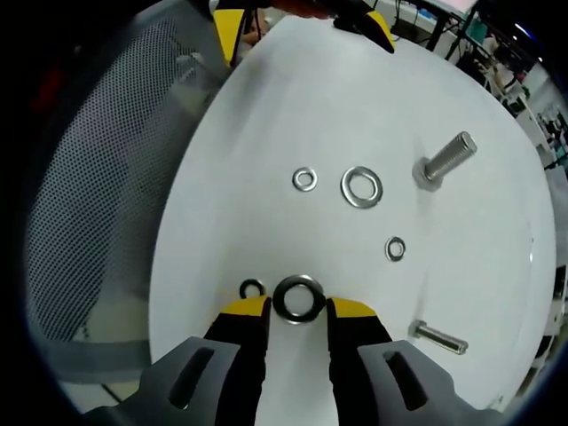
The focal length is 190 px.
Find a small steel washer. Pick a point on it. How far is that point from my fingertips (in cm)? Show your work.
Where the fingertips would meet: at (296, 303), depth: about 12.5 cm
Small steel washer: at (361, 203), depth: about 13.7 cm
Forward = object depth - fingertip depth = 13.7 - 12.5 = 1.2 cm
Right of the fingertips: about 5.0 cm
Down from the fingertips: about -7.2 cm
Straight-line distance = sqrt(forward^2 + right^2 + down^2) = sqrt(1.2^2 + 5.0^2 + (-7.2)^2) = 8.8 cm
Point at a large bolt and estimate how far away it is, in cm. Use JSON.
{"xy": [429, 172], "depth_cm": 12.7}
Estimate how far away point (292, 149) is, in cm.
15.0
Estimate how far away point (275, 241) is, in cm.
13.1
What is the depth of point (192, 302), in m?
0.121
